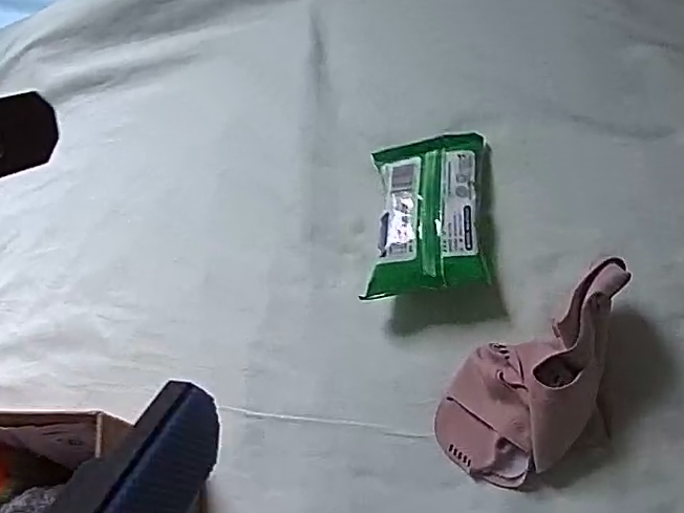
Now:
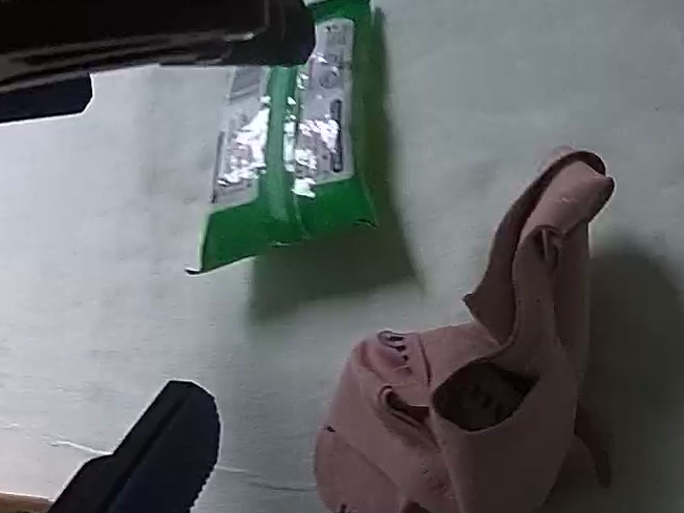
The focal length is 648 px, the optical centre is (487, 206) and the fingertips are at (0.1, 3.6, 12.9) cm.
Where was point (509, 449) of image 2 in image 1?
[565, 407]
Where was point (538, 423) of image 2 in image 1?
[580, 394]
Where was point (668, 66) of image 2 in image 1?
[665, 211]
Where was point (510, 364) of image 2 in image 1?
[571, 359]
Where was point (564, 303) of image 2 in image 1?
[598, 333]
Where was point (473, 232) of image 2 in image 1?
[543, 294]
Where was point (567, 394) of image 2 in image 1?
[594, 381]
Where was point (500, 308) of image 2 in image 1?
[572, 330]
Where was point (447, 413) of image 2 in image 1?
[536, 382]
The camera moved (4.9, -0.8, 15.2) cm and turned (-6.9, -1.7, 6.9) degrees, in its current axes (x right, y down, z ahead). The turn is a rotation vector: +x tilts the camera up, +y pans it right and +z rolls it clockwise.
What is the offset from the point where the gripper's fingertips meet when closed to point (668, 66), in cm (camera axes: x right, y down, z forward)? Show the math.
Match in image 1: (665, 211)
Lens distortion: too large to triangulate
Depth by eye ≈ 20.9 cm
Right of the camera ≈ 6.1 cm
Down from the camera ≈ -4.7 cm
From the fingertips = (right, down, depth) - fingertips = (6.1, -4.7, 20.9) - (0.1, 3.6, 12.9) = (6.0, -8.3, 8.0) cm
If I closed now, would that point be between the fingertips? no
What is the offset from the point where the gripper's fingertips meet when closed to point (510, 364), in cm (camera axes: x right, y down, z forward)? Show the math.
Match in image 1: (571, 359)
Lens distortion: small
Corrected for the turn = (571, 359) rotated by (6.9, 1.7, -6.9) degrees = (602, 267)
Parallax in y = 267 - 364 = -97 px
Pixels from centre = 267 - 206 = 61 px
Depth = (focal length × move down - pixels from centre × move ahead) / parallax = (648 × (-0.8) - 61 × 15.2) / (-97) = (-518.4 - 927.2) / (-97) = -1445.6 / (-97) = 14.9 cm
Right of the camera = (x - centre x) × depth / focal length = (510 - 487) × 14.9 / 648 = 0.5 cm
Down from the camera = (y - centre y) × depth / focal length = (364 - 206) × 14.9 / 648 = 3.6 cm
From the fingertips = (right, down, depth) - fingertips = (0.5, 3.6, 14.9) - (0.1, 3.6, 12.9) = (0.4, 0.0, 2.0) cm
If I closed now, would that point be between the fingertips? no
